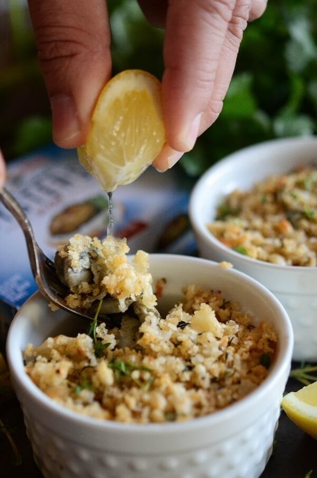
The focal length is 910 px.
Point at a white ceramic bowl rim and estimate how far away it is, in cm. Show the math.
Location: (158, 427)
Edge pixels: (27, 391), (289, 355)
Size in the image = √((289 − 27)² + (391 − 355)²) = 264 px
Real size ≈ 8.7 cm
Distance = focal length × real size / size in the image = 910 × 8.7 / 264 = 30.0 cm
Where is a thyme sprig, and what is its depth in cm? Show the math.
Location: (93, 334)
Edge pixels: (98, 357), (99, 300)
Size in the image = √((99 − 98)² + (357 − 300)²) = 57 px
Real size ≈ 2.0 cm
Distance = focal length × real size / size in the image = 910 × 2.0 / 57 = 31.9 cm
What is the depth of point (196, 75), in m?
0.33
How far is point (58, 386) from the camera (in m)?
0.31
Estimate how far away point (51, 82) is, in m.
0.35
